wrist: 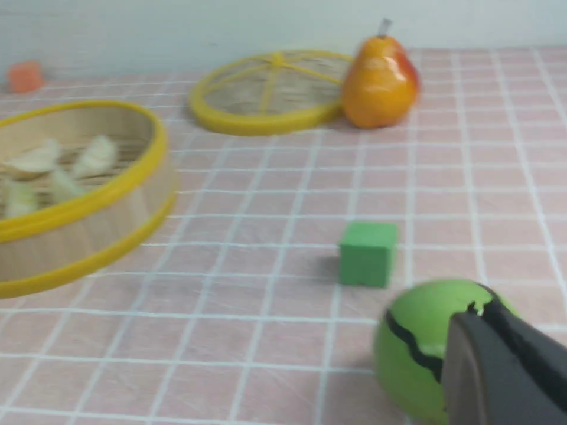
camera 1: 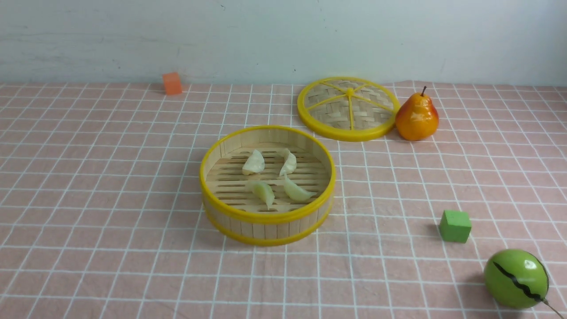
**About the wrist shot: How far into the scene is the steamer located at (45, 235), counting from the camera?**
About 15.4 in

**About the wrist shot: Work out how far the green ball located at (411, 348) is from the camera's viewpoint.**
About 9.9 in

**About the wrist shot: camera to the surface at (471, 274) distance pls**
About 14.9 in

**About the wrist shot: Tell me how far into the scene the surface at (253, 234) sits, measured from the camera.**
About 17.5 in

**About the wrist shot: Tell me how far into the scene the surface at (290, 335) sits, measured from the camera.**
About 13.7 in

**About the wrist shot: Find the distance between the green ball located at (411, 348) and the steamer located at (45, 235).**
About 10.9 in

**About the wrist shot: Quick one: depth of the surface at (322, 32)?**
About 28.5 in

